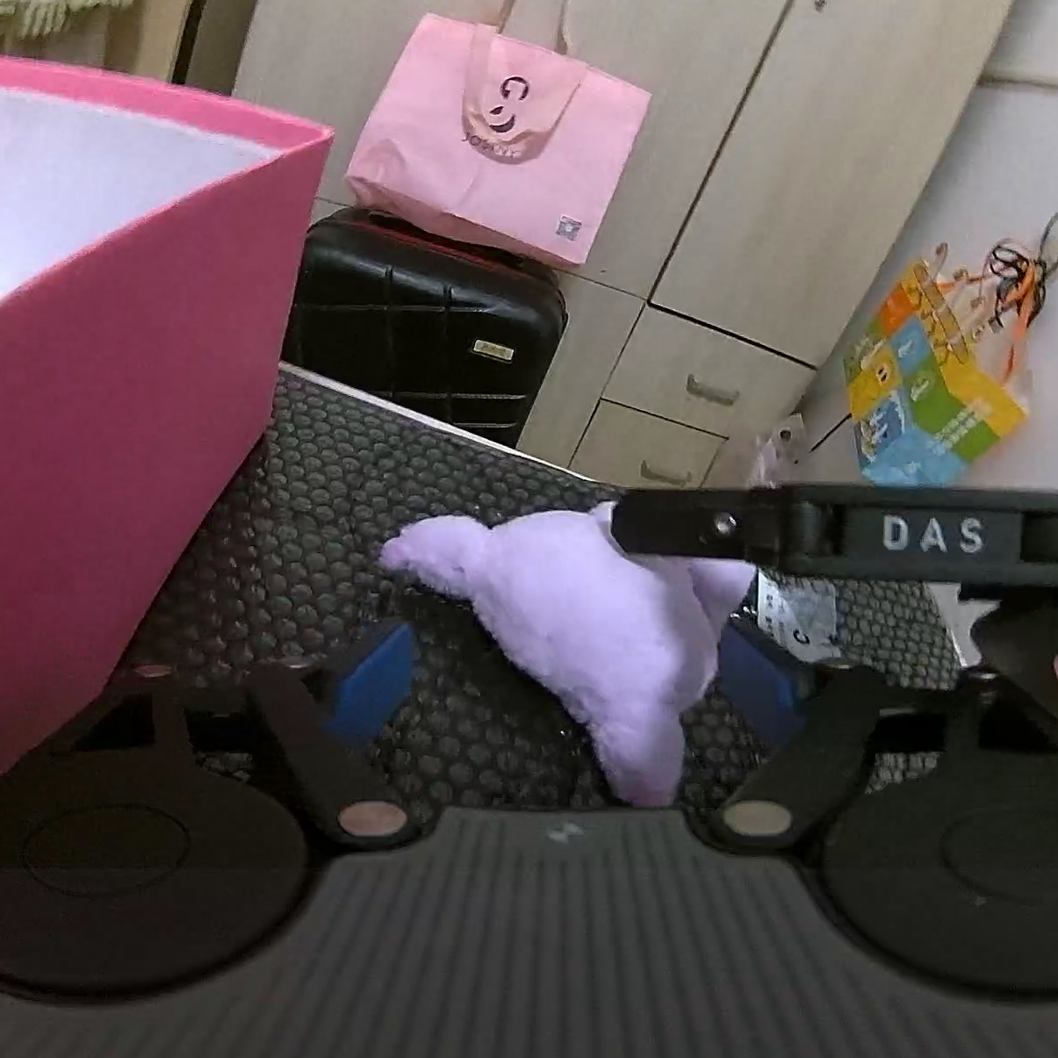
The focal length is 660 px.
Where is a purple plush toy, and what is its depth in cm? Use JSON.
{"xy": [618, 633], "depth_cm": 16.6}
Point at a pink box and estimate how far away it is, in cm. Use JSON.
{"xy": [164, 300], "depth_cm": 10.5}
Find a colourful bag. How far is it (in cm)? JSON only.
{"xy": [491, 138], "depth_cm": 71.4}
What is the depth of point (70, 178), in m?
0.163
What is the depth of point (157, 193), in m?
0.168
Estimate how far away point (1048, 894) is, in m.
0.037
